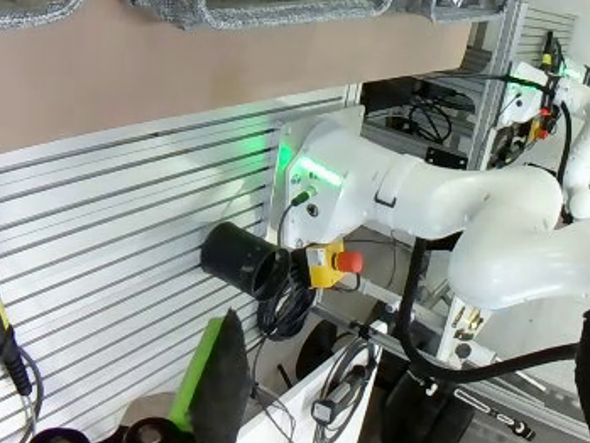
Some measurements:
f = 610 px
The surface at <286, 438> appears at a camera distance of 108.4 centimetres.
Looking at the surface at <421, 171> and the surface at <125, 252>, what sits nearer the lens is the surface at <125, 252>.
The z-distance from the camera to the surface at <357, 399> is 126.9 centimetres.
From the look of it, the surface at <403, 41> is 79.3 centimetres from the camera.
The surface at <523, 330> sits 355.1 centimetres from the camera.
From the lens, the surface at <109, 83> is about 43.8 centimetres away.
The Euclidean distance from the surface at <403, 41> to the surface at <421, 171> measures 19.7 centimetres.
